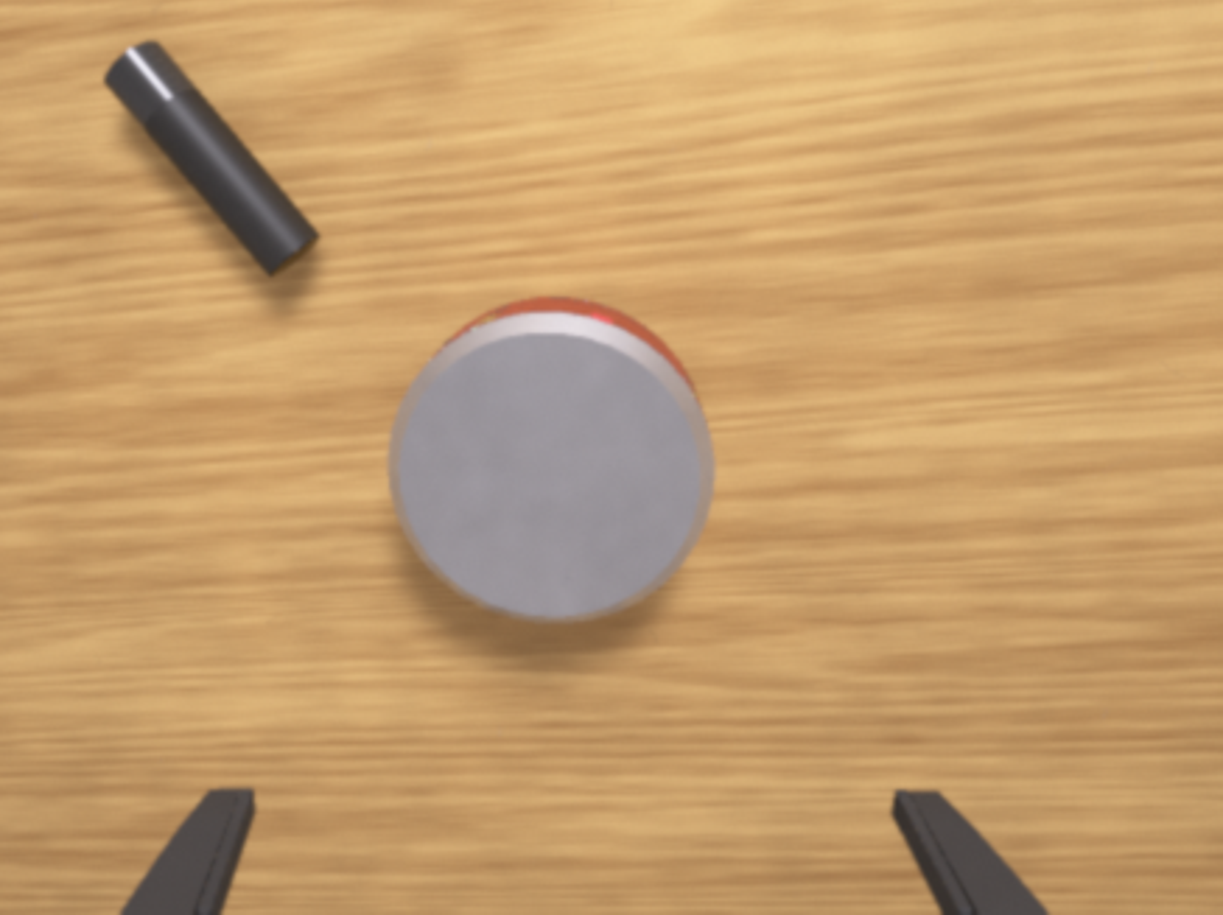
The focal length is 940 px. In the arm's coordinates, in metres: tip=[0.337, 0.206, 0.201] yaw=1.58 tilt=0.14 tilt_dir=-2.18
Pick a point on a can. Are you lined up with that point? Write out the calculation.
Can: pixel (552, 460)
Where the gripper would land: (594, 504)
Error right in the picture ≈ -0.011 m
Error up in the picture ≈ 0.011 m
Picture right, in the arm's axes = (cos(yaw), sin(yaw)) = (cos(1.58), sin(1.58)) = (-0.009, 1.000)
Picture up, in the arm's axes = (-sin(yaw), cos(yaw)) = (-1.000, -0.009)
Move = error right · picture right + error up · picture up = -0.011 · (-0.009, 1.000) + 0.011 · (-1.000, -0.009) = (-0.011, -0.011) m
Goal = tip + move = (0.337, 0.206) + (-0.011, -0.011) = (0.326, 0.195) m
Length of the move = √((-0.011)² + (-0.011)²) = 0.016 m
Lined up (within 0.02 m)? 0.016 < 0.02, so yes
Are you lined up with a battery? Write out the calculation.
Battery: pixel (211, 158)
Where the gripper would land: (594, 504)
Error right in the picture ≈ -0.102 m
Error up in the picture ≈ 0.084 m
Picture right, in the arm's axes = (cos(yaw), sin(yaw)) = (cos(1.58), sin(1.58)) = (-0.009, 1.000)
Picture up, in the arm's axes = (-sin(yaw), cos(yaw)) = (-1.000, -0.009)
Move = error right · picture right + error up · picture up = -0.102 · (-0.009, 1.000) + 0.084 · (-1.000, -0.009) = (-0.083, -0.103) m
Goal = tip + move = (0.337, 0.206) + (-0.083, -0.103) = (0.254, 0.103) m
Length of the move = √((-0.083)² + (-0.103)²) = 0.132 m
Lined up (within 0.02 m)? 0.132 ≥ 0.02, so no
